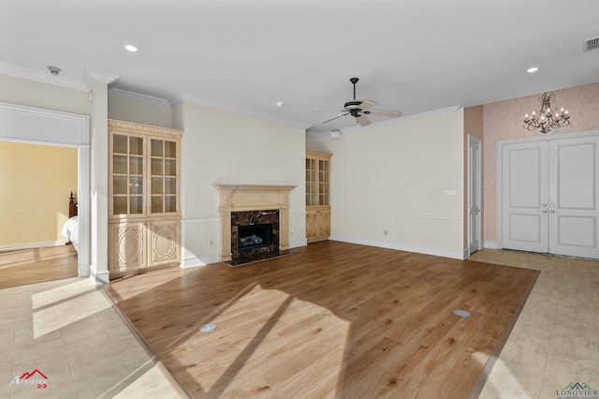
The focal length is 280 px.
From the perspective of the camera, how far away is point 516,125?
6168 millimetres

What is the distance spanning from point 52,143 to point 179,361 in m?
3.87

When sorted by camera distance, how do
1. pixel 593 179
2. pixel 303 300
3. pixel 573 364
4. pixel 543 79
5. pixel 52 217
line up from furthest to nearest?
pixel 52 217
pixel 593 179
pixel 543 79
pixel 303 300
pixel 573 364

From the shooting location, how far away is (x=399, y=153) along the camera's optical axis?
649 cm

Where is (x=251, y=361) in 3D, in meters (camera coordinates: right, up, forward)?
(-0.38, -1.26, 2.21)

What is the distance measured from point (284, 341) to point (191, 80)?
3863 millimetres

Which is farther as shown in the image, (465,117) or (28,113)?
(465,117)

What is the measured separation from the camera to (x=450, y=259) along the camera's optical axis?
552 centimetres

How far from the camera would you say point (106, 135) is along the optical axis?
13.7 ft

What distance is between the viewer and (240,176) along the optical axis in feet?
18.8

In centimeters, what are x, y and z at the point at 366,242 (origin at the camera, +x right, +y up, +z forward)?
(168, -107, 710)

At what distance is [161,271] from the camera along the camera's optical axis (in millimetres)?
4723

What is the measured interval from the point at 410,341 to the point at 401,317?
493mm

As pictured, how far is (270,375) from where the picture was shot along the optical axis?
6.67 ft

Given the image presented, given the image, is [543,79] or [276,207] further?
[276,207]

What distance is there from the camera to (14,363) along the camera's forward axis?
217 centimetres

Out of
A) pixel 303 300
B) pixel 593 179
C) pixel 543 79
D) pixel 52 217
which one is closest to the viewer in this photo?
pixel 303 300

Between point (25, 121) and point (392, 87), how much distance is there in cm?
538

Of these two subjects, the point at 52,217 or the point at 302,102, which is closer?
the point at 302,102

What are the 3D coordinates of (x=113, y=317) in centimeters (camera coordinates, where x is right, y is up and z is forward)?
(-199, -126, 302)

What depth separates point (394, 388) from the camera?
1.90 meters

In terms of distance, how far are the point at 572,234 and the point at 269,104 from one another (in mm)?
6482

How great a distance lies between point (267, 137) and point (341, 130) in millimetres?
2366
